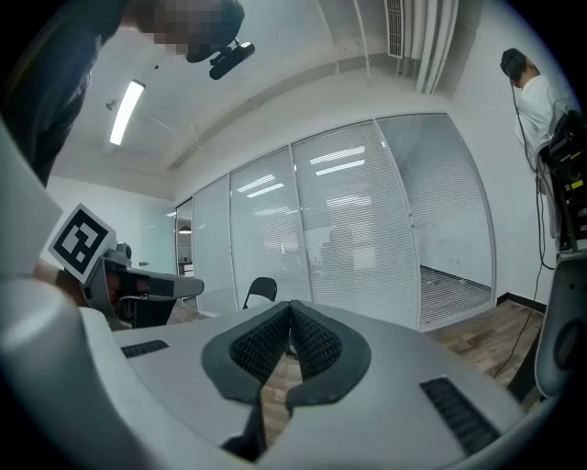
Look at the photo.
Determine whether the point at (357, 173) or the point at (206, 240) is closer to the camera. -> The point at (357, 173) is in front.
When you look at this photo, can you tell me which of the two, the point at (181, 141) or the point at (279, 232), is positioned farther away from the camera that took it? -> The point at (181, 141) is the more distant one.
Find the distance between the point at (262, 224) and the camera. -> 1.72 metres.
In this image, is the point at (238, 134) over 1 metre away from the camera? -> Yes
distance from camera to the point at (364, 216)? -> It's 1.27 metres away.
